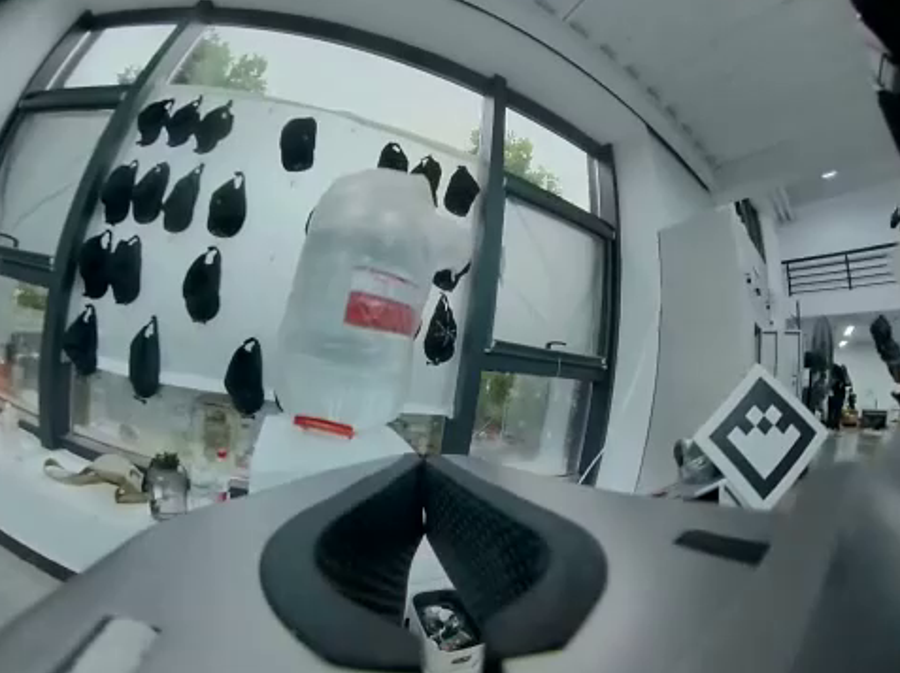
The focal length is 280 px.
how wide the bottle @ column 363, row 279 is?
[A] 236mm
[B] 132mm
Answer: A
